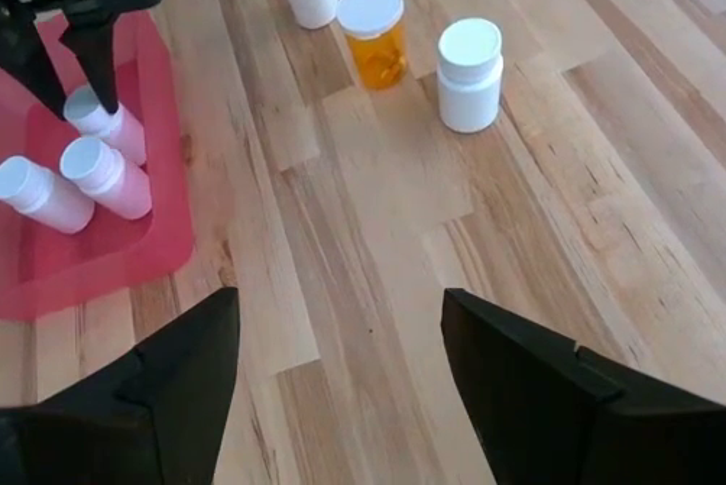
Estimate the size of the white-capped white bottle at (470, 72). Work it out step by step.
Real span ≈ 7.5 cm
Endpoints: (470, 19), (470, 132)
Apparent span = 132 − 19 = 113 px
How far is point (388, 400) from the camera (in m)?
0.282
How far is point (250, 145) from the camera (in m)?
0.383
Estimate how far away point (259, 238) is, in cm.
34.9
